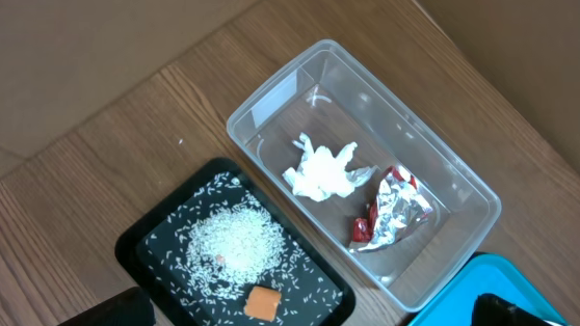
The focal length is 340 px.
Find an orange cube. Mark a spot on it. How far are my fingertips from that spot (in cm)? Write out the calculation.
Where the fingertips would meet: pixel (309, 306), depth ≈ 9.5 cm
Orange cube: pixel (262, 303), depth ≈ 43.2 cm
Forward = object depth − fingertip depth = 43.2 − 9.5 = 33.7 cm
Right of the fingertips ≈ -6.4 cm
Down from the fingertips ≈ 11.6 cm
Distance = √(forward² + right² + down²) = √(33.7² + (-6.4)² + 11.6²) = 36.2 cm
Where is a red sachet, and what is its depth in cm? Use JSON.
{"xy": [363, 229], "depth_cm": 44.4}
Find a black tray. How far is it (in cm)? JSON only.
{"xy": [151, 260], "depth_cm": 44.8}
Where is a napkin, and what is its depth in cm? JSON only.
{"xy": [327, 174], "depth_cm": 45.8}
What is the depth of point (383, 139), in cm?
51.1
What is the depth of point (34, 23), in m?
0.320
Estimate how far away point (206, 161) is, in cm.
48.4
